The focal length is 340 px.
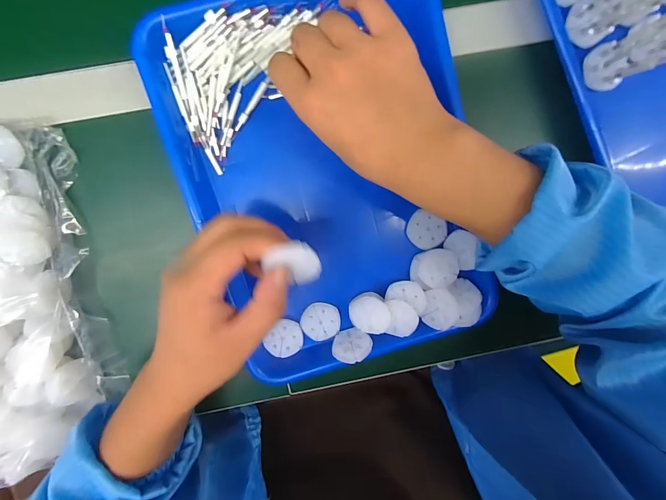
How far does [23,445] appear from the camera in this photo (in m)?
0.301

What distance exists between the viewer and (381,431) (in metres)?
0.317

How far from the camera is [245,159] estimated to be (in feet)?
1.034

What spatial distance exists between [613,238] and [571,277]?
35 millimetres

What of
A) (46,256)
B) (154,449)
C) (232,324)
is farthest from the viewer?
(46,256)

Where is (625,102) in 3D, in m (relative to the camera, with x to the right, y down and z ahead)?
(0.278, -0.140, 0.324)

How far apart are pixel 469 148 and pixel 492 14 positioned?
0.205 meters

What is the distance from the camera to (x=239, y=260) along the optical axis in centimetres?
22.1

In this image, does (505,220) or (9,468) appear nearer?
(505,220)

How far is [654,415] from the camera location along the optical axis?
0.696ft

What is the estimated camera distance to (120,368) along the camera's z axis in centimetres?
33.5

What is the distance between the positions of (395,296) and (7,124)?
0.364m

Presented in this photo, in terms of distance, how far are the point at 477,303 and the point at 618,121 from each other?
225mm

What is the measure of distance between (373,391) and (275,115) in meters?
0.295

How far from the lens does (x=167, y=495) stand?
271 millimetres

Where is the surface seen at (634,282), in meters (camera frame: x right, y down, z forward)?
(0.189, 0.021, 0.214)

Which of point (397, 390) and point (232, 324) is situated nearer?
point (232, 324)

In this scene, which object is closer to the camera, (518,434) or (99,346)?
(518,434)

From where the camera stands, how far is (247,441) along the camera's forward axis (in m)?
0.330

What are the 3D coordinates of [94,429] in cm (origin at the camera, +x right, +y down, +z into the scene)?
(-18.5, 13.9, 26.5)

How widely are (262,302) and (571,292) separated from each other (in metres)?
0.212

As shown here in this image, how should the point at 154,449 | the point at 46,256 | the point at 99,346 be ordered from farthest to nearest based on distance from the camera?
the point at 99,346, the point at 46,256, the point at 154,449

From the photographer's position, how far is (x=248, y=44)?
0.286 meters
